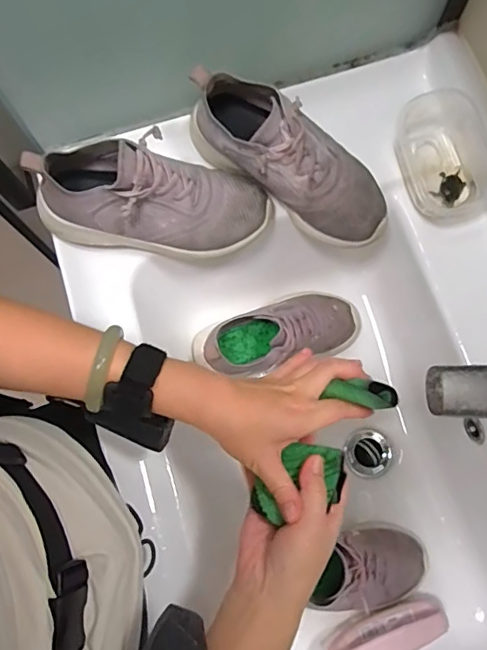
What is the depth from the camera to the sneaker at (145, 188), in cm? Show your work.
Opposite edges: (26, 171), (271, 201)
Physical size across the view ≈ 23.9 cm
Size in pixels = sqrt((271 - 26)^2 + (201 - 171)^2) = 247 px
Focal length ≈ 500 px
Depth = focal length * physical size / size in pixels = 500 * 23.9 / 247 = 48.4 cm
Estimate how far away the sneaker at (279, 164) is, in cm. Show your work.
Opposite edges: (189, 76), (385, 219)
Physical size across the view ≈ 24.1 cm
Size in pixels = sqrt((385 - 189)^2 + (219 - 76)^2) = 243 px
Depth = focal length * physical size / size in pixels = 500 * 24.1 / 243 = 49.6 cm
